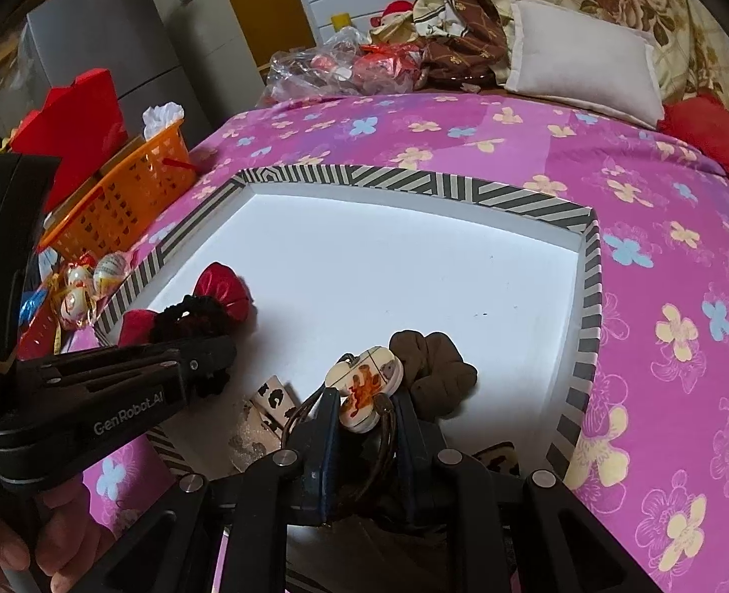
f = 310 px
Comparing how far the orange basket seen at (127, 199) and the black scrunchie seen at (192, 315) are from the camera, the nearer is the black scrunchie.
Comparing how far the leopard-print clip seen at (272, 395) and the cream flower charm seen at (365, 385) are from the camera, the nearer is the cream flower charm.
Comparing how far the red bow seen at (222, 284) and the brown scrunchie seen at (432, 365) are from the camera, the nearer is the brown scrunchie.
Comparing how far the spot at pixel (440, 406) and the spot at pixel (354, 235) are from the camera, the nearer is the spot at pixel (440, 406).
Comparing how far the spot at pixel (250, 403) and the spot at pixel (343, 310) are from the camera, the nearer is the spot at pixel (250, 403).
Comparing how far the spot at pixel (390, 267) and the spot at pixel (499, 286) are from the camera, the nearer is the spot at pixel (499, 286).
